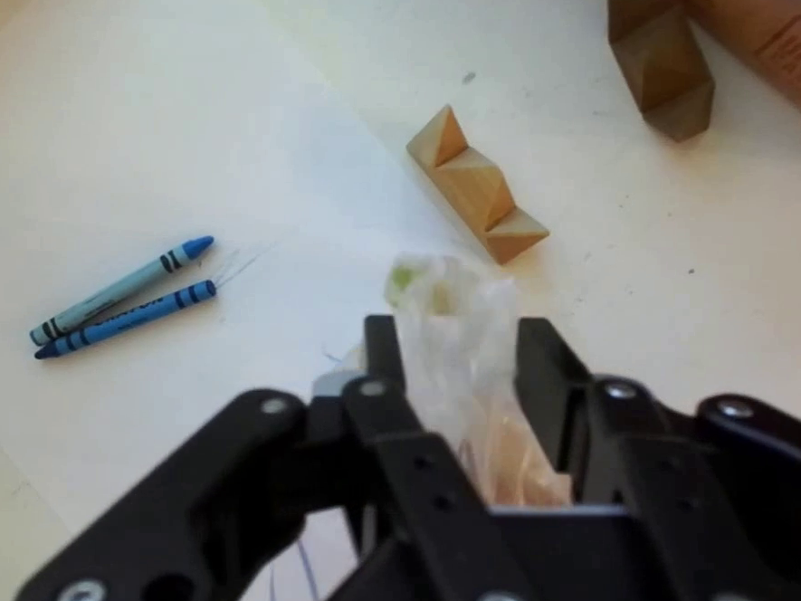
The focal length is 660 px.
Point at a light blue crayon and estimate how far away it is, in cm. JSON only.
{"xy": [110, 294], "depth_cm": 28.5}
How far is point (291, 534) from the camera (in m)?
0.12
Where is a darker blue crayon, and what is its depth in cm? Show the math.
Position in the image: (138, 319)
Endpoints: (37, 356), (215, 286)
Size in pixels = √((215 - 37)² + (356 - 286)²) = 191 px
Real size ≈ 8.5 cm
Distance from the camera = focal length · real size / size in pixels = 660 · 8.5 / 191 = 29.4 cm
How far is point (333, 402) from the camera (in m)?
0.13
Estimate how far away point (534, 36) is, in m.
0.27
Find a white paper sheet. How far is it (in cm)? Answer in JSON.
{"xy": [110, 124], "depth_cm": 29.0}
